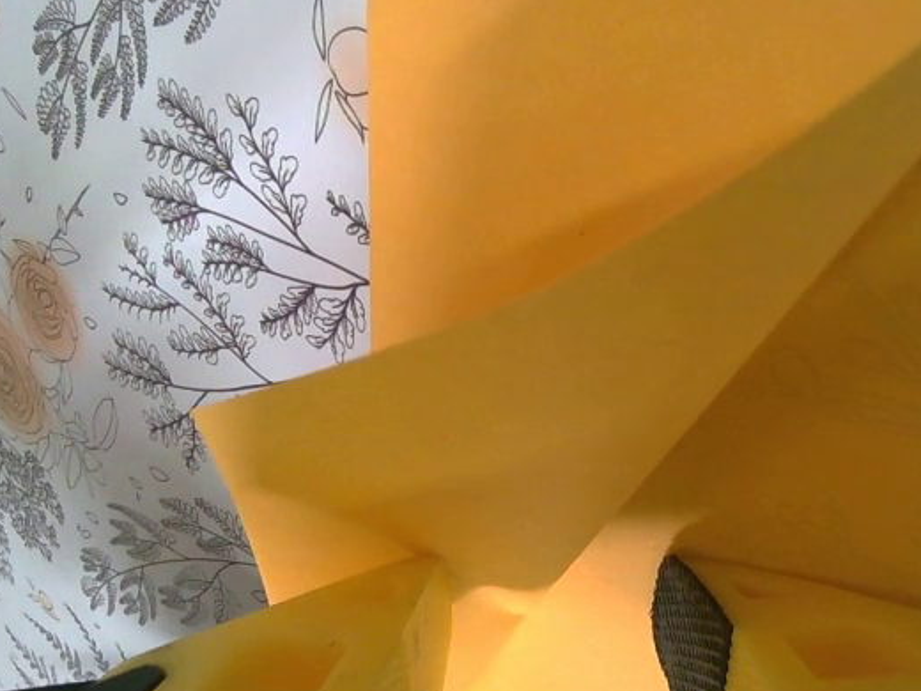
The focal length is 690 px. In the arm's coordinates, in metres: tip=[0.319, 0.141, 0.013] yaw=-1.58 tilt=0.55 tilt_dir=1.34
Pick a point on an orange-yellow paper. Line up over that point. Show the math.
Orange-yellow paper: pixel (716, 73)
Going straight down, the gripper lands at: (583, 568)
Offset right in the image ≈ 0.015 m
Offset up in the image ≈ 0.065 m
Image right, in the arm's axes = (cos(yaw), sin(yaw)) = (cos(-1.58), sin(-1.58)) = (-0.009, -1.000)
Image up, in the arm's axes = (-sin(yaw), cos(yaw)) = (1.000, -0.009)
Move = offset right * image right + offset up * image up = 0.015 * (-0.009, -1.000) + 0.065 * (1.000, -0.009) = (0.065, -0.016) m
New position = tip + move = (0.319, 0.141) + (0.065, -0.016) = (0.384, 0.125) m
Length of the move = sqrt(0.065^2 + (-0.016)^2) = 0.067 m
Lined up before moving (within 0.02 m)? 0.067 >= 0.02, so no
